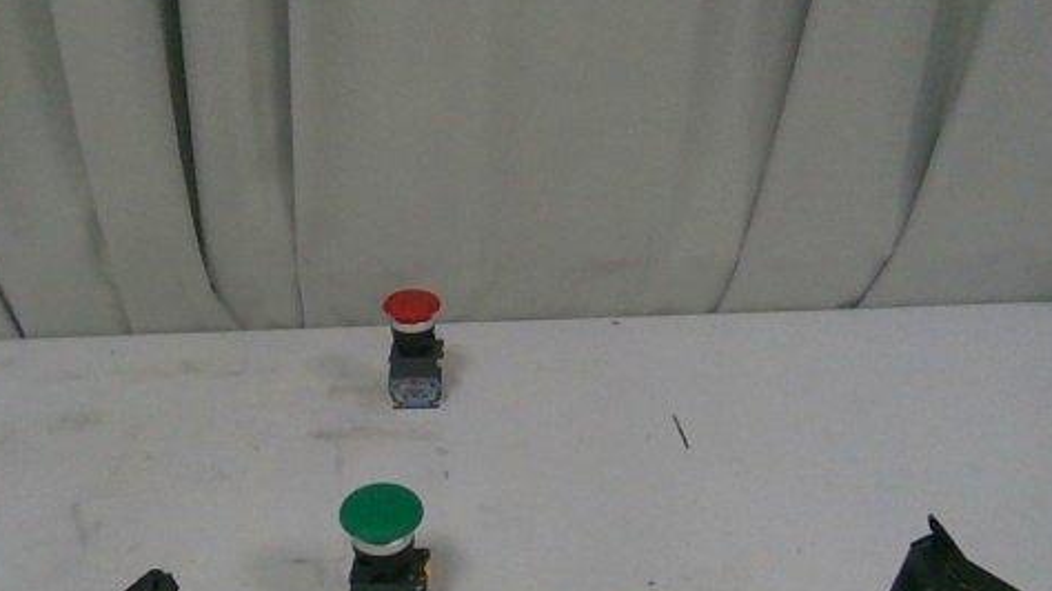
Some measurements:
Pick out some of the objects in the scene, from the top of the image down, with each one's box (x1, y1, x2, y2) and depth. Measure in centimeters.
- red push button: [384, 289, 442, 324], 58.1 cm
- green push button: [340, 482, 424, 547], 40.0 cm

